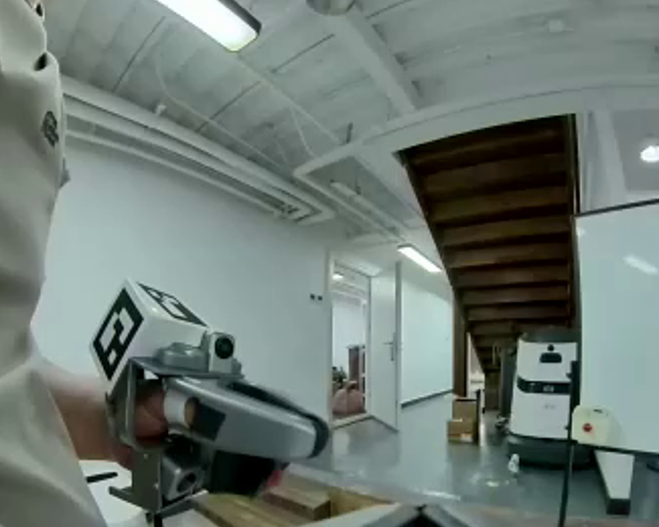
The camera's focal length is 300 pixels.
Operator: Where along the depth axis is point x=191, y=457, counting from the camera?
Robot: 20 centimeters.
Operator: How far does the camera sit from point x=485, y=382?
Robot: 354 centimeters.
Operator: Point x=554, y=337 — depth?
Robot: 176 centimeters.
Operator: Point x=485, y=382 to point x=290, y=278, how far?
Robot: 286 centimeters.
